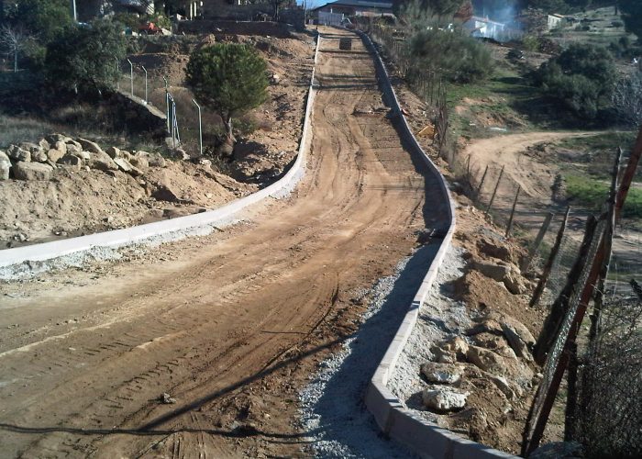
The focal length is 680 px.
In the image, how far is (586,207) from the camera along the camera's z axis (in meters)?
23.7

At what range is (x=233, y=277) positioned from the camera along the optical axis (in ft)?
34.2

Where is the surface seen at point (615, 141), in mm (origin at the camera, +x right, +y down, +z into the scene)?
(15126, -4493, 34688)

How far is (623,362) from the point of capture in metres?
4.95

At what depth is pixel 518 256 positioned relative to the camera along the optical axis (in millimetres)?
13906

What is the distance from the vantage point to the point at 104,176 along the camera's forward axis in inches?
533

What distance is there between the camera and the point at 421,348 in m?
7.55

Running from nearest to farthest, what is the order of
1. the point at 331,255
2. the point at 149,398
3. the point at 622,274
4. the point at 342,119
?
the point at 149,398 → the point at 331,255 → the point at 622,274 → the point at 342,119

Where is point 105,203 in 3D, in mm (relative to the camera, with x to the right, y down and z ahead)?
(-4117, -500, 12945)

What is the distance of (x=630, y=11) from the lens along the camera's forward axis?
67.6 m

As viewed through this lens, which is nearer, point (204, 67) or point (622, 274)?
point (622, 274)

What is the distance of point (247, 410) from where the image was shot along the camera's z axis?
20.1 feet

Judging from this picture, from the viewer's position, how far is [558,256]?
35.9 feet

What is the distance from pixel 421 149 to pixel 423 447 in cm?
1917

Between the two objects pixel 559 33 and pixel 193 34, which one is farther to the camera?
pixel 559 33

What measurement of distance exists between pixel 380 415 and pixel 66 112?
27.1 metres

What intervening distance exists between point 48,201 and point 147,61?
2930 centimetres

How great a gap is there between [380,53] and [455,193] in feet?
101

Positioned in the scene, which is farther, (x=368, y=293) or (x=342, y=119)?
(x=342, y=119)

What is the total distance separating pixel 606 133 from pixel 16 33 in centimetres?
3921

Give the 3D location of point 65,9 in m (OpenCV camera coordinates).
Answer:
(-19.51, -16.78, 51.66)

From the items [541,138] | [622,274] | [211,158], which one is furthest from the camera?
[541,138]

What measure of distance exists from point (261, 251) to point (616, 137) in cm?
2946
